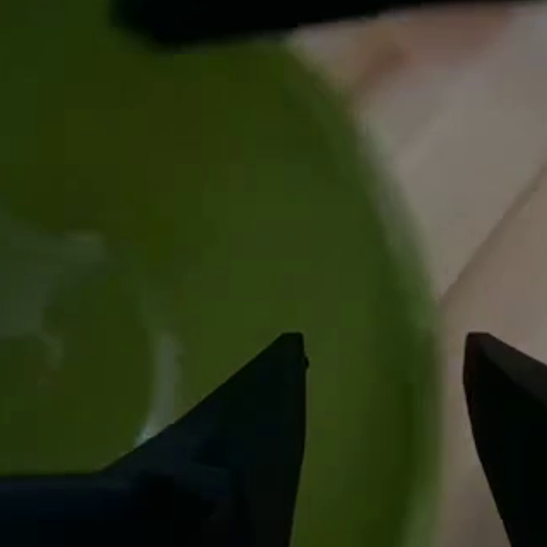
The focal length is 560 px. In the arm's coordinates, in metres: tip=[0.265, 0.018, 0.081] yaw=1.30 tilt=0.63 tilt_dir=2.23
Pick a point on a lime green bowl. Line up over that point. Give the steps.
Lime green bowl: pixel (93, 209)
Spot straight below the gripper: (267, 348)
Gap right in the picture ≈ -0.059 m
Gap up in the picture ≈ 0.045 m
Picture right, in the arm's axes = (cos(yaw), sin(yaw)) = (cos(1.30), sin(1.30)) = (0.267, 0.964)
Picture up, in the arm's axes = (-sin(yaw), cos(yaw)) = (-0.964, 0.267)
Move = gap right * picture right + gap up * picture up = -0.059 * (0.267, 0.964) + 0.045 * (-0.964, 0.267) = (-0.059, -0.045) m
Target = tip + move = (0.265, 0.018) + (-0.059, -0.045) = (0.206, -0.027) m
Length of the move = sqrt((-0.059)^2 + (-0.045)^2) = 0.074 m
Lined up already (within 0.02 m)? 0.074 >= 0.02, so no
